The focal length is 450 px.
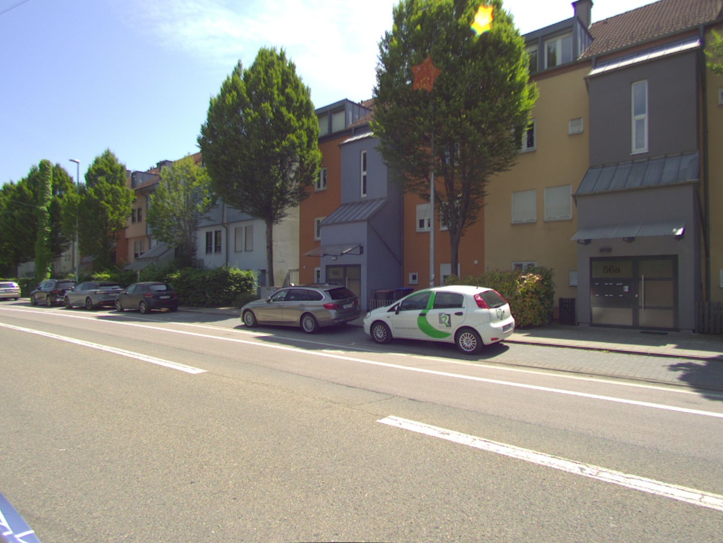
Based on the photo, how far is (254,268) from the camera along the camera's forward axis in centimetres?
2745

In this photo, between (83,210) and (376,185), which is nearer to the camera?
(376,185)

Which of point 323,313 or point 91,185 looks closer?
point 323,313

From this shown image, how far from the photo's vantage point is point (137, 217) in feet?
124

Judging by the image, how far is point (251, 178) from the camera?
20.7 metres

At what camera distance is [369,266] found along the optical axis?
19562 millimetres

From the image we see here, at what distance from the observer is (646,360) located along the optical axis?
31.1 feet

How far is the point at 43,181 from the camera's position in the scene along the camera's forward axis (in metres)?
38.6

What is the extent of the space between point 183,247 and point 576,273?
70.8 ft

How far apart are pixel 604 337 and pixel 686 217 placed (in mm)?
3847

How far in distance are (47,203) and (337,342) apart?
126 ft

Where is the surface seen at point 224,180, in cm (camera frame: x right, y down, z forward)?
(-642, -412, 2090)

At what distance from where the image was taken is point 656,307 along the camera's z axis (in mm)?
12804

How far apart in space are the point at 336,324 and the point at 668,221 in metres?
9.65

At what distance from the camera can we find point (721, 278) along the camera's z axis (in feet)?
45.8

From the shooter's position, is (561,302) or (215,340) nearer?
(215,340)

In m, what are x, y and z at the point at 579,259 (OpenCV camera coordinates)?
(7.81, -0.44, 16.44)

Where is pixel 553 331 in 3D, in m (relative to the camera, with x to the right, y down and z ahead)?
(5.65, 1.72, 13.50)

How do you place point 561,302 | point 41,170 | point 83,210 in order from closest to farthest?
point 561,302 < point 83,210 < point 41,170

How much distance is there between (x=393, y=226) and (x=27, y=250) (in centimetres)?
3547

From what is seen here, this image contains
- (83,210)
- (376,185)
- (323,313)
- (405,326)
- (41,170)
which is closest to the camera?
(405,326)

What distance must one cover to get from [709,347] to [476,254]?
9.35 metres

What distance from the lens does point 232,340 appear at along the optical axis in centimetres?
1217
